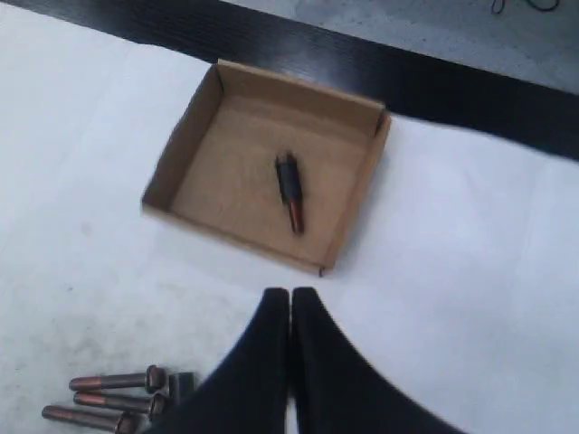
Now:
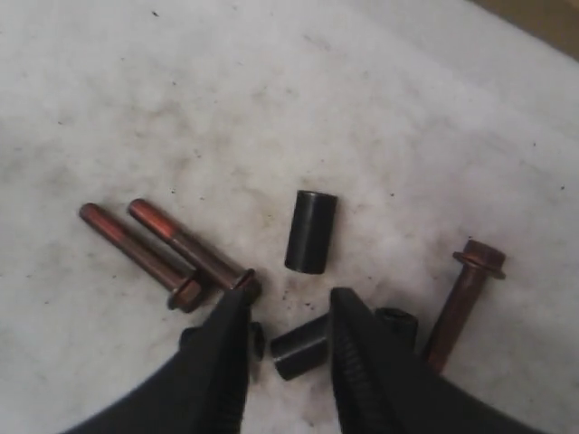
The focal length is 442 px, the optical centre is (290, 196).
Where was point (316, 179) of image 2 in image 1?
[180, 364]
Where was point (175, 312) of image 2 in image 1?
out of view
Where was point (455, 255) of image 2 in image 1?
hidden
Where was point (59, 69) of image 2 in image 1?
[13, 334]
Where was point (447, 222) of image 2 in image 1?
hidden
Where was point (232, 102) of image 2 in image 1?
[125, 330]
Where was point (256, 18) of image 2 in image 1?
[132, 279]
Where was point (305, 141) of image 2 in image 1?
[171, 343]
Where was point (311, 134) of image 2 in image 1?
[174, 338]
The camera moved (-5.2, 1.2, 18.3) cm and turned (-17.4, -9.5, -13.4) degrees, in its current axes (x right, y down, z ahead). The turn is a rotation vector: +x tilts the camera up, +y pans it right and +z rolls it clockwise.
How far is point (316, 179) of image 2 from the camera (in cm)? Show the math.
In image 1: (180, 364)
Lens distortion: small
With the camera's turn undone = (180, 364) rotated by (17.4, 9.5, 13.4) degrees = (242, 202)
Shift in x = 242 - 316 = -74 px
Pixels from centre = 242 - 290 = -48 px
Depth = (focal length × move right - pixels from centre × move ahead) / shift = (442 × (-5.2) - (-48) × 18.3) / (-74) = (-2298.4 - (-878.4)) / (-74) = -1420 / (-74) = 19.2 cm
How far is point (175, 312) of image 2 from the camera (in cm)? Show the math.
In image 1: out of view, so can't triangulate
Depth by eye ≈ 20.8 cm
